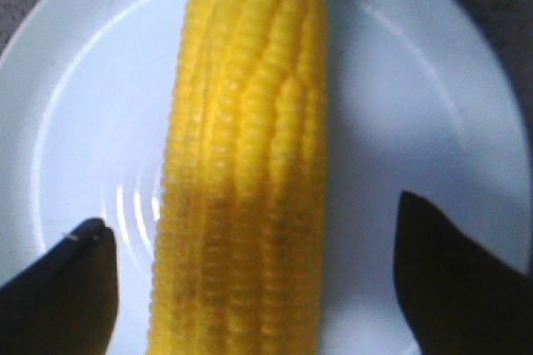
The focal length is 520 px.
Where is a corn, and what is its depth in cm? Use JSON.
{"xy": [238, 264], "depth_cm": 12.6}
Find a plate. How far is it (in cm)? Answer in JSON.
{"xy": [69, 132], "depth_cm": 19.2}
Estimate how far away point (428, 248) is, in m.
0.10
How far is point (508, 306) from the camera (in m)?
0.07
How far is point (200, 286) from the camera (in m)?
0.13
